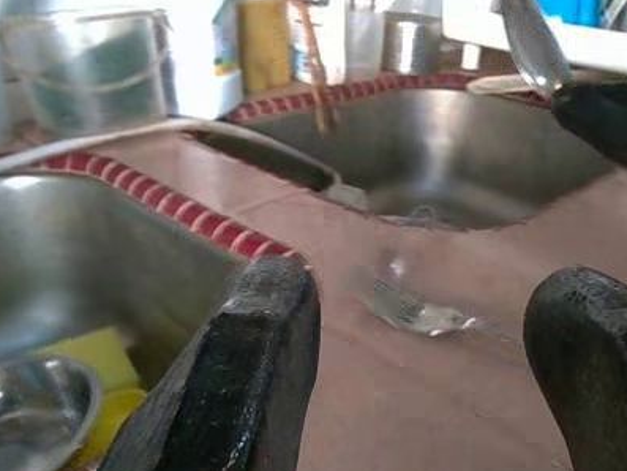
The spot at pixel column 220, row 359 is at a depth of 71 mm.
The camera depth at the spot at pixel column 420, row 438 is 230 mm.
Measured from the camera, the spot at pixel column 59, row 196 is 496 mm away.
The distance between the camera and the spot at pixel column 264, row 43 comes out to 672 mm.
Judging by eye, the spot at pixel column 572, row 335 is 86 mm from the camera.
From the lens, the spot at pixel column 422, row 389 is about 254 mm away.
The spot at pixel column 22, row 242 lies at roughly 502 mm from the camera.
